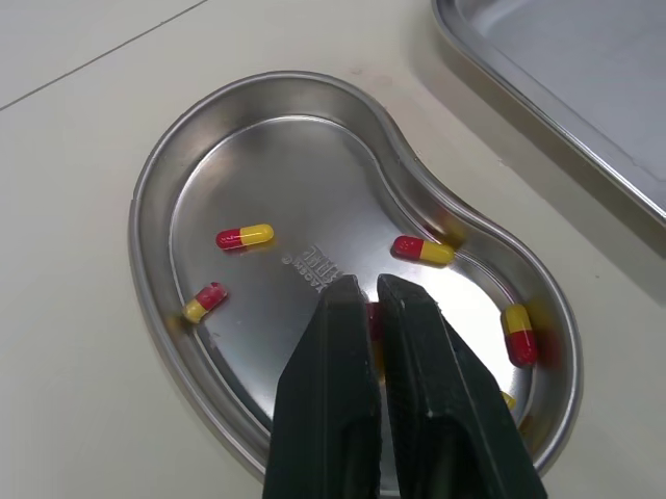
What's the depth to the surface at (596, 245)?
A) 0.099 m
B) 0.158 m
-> B
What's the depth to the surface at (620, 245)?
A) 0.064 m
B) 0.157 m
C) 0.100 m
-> B
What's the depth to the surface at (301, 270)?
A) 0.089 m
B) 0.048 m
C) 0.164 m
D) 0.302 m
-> C
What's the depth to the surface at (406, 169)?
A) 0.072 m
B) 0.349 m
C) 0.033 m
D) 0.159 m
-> D
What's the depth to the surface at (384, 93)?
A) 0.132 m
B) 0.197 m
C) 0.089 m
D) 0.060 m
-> B
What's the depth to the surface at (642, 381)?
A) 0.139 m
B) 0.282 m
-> A
